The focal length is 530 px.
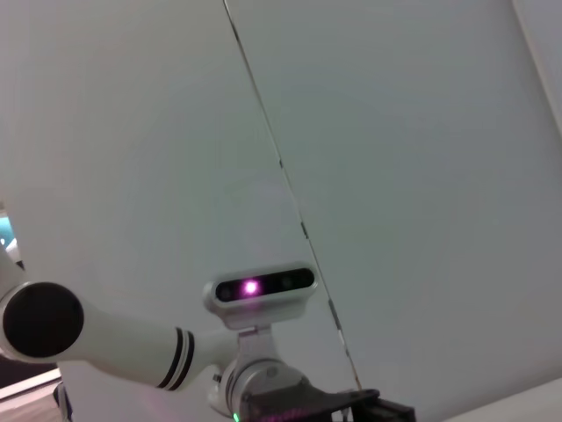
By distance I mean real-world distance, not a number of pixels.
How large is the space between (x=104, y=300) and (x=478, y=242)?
0.559 meters

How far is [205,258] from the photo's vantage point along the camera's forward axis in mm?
786

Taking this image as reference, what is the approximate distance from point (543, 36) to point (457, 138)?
0.618ft

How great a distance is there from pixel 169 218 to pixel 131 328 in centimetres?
32.7

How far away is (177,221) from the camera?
785 mm

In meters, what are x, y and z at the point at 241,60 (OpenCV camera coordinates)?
(-0.068, -0.225, 0.788)

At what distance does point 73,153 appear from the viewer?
779 mm

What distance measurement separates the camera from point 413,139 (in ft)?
2.621

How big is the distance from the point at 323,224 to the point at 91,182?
0.345 metres

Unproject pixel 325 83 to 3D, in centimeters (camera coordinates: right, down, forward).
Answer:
(5.7, -19.1, 79.4)

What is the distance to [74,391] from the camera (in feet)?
2.556

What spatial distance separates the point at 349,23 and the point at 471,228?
356 mm

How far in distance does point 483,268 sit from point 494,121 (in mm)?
220

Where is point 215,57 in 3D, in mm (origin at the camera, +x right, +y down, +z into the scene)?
(-105, -228, 787)

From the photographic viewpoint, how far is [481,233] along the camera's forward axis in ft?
2.629

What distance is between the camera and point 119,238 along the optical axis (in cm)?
78.1

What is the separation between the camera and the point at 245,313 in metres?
0.471

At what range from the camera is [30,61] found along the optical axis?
2.547 feet
